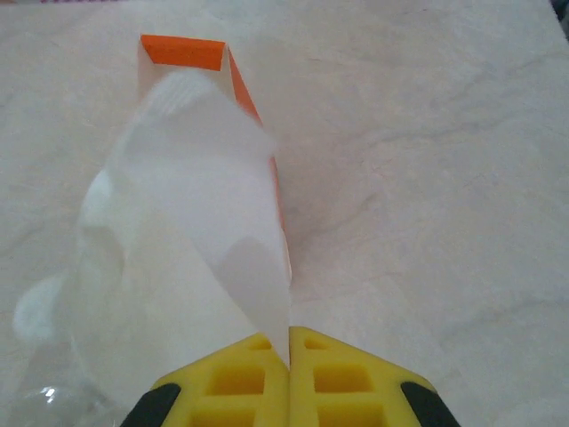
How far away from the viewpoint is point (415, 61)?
1.167 ft

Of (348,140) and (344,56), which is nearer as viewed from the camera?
(348,140)

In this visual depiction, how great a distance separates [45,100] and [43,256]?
0.15 meters

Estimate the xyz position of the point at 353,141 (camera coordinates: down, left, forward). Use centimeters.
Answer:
(-6.7, -6.7, 32.2)

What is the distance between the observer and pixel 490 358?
262mm

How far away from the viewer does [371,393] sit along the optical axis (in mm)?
60

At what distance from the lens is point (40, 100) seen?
12.83 inches

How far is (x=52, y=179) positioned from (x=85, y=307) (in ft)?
0.39

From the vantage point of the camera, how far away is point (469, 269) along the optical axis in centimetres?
28.5

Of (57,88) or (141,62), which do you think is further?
(57,88)

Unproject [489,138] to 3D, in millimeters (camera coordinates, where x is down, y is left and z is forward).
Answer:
(-72, -198, 328)

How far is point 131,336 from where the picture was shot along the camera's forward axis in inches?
9.69

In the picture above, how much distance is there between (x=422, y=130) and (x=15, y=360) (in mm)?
383

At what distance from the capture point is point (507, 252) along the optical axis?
0.953 feet

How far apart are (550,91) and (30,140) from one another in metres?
0.50

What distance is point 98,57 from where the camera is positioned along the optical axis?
34.5cm

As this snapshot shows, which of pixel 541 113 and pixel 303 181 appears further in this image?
pixel 541 113

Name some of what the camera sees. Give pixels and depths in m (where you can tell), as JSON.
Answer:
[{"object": "coffee filter", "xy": [204, 178]}, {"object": "orange filter box", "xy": [182, 52], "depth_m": 0.184}]
